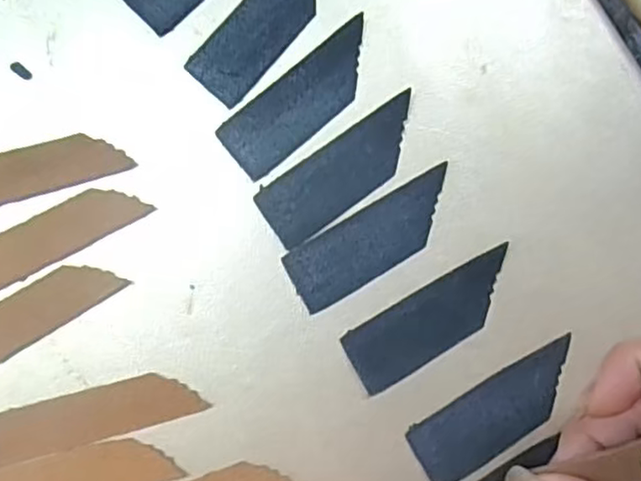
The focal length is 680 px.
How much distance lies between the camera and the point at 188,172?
0.24 m

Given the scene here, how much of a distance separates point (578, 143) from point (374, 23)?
0.281 ft

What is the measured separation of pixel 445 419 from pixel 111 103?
0.521 feet

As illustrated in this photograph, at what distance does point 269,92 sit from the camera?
0.786 feet

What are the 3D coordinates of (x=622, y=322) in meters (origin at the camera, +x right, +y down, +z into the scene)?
(0.105, 0.028, 0.233)

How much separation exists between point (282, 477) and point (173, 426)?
0.133ft

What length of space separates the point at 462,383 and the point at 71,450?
132 millimetres

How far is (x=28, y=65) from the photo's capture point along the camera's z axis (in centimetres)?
23.7

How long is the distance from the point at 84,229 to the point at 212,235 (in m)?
0.04

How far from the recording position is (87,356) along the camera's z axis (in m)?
0.23

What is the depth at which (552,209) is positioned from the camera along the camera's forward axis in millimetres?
238

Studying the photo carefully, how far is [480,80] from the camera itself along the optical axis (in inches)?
9.59

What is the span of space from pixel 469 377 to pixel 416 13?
0.13 meters

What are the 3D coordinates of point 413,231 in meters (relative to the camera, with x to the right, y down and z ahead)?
(0.033, -0.003, 0.238)

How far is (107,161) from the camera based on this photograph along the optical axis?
234 millimetres

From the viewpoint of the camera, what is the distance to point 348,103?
24.2 cm

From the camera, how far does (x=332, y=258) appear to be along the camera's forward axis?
0.770 ft

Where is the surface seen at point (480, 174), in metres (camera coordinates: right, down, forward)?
(0.057, -0.023, 0.239)
